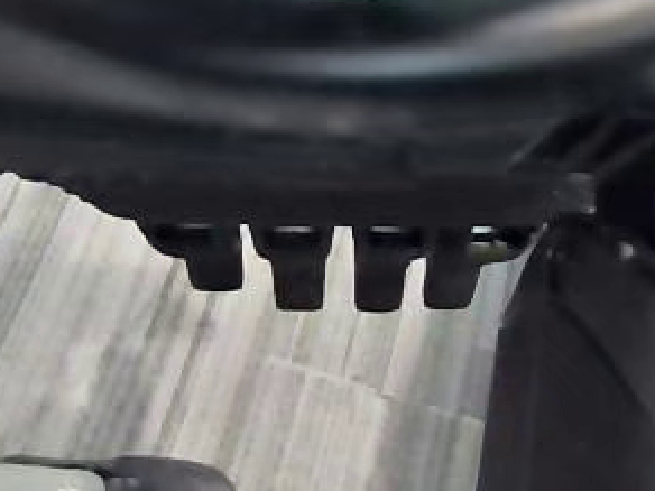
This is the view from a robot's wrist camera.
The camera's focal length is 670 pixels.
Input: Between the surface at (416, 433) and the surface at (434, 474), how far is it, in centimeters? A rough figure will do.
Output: 4 cm
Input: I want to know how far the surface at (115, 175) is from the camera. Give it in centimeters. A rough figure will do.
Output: 8 cm
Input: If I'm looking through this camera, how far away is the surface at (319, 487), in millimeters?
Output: 577 mm
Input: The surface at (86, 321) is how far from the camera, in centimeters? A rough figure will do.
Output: 57 cm
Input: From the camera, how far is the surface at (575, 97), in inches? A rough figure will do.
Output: 2 in
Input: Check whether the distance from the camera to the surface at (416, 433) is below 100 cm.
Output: yes
